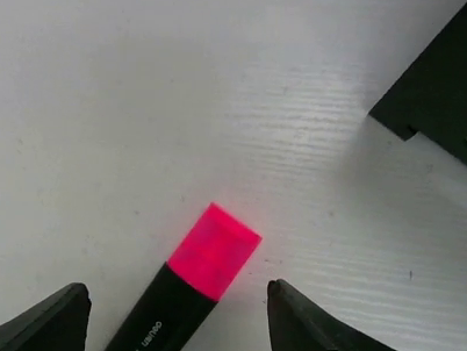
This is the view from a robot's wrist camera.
1. How broad is the bright pink cap? Use a full sentence.
The real-world width of the bright pink cap is close to 0.025 m.
2. Say how far the bright pink cap seen at (x=218, y=245) is from the pink-capped marker seen at (x=203, y=266). Use a full sentence.
Going straight from the bright pink cap seen at (x=218, y=245) to the pink-capped marker seen at (x=203, y=266) covers 0.010 m.
